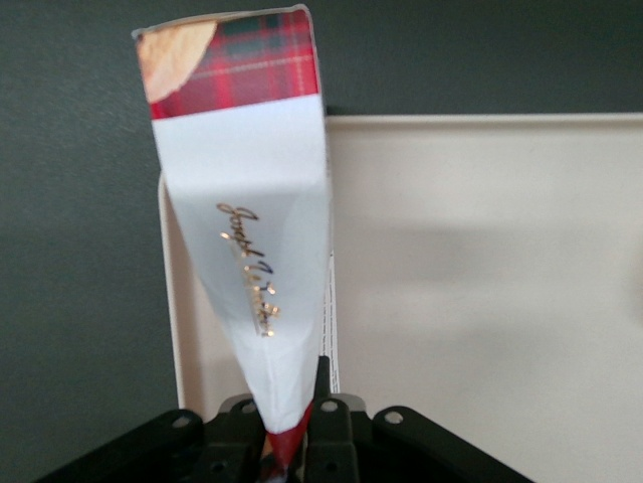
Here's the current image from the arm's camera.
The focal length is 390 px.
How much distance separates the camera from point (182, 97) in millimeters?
88
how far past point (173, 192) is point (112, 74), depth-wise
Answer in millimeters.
82
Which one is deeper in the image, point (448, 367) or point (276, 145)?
point (448, 367)
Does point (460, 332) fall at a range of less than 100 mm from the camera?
nope
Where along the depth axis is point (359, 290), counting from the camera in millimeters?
202
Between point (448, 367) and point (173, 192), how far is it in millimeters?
179
